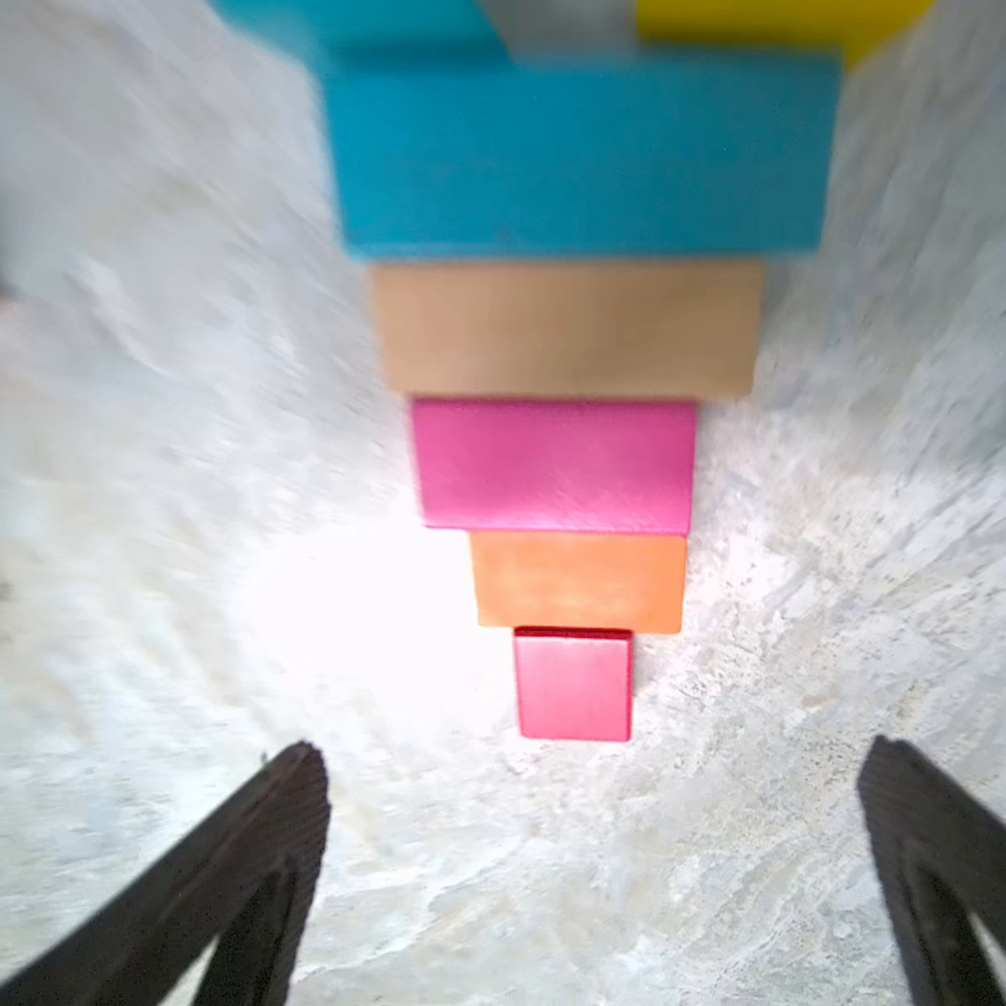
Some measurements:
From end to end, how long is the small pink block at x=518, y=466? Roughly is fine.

6 cm

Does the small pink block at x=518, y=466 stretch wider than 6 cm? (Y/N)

N

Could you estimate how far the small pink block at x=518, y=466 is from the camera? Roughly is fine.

12 cm

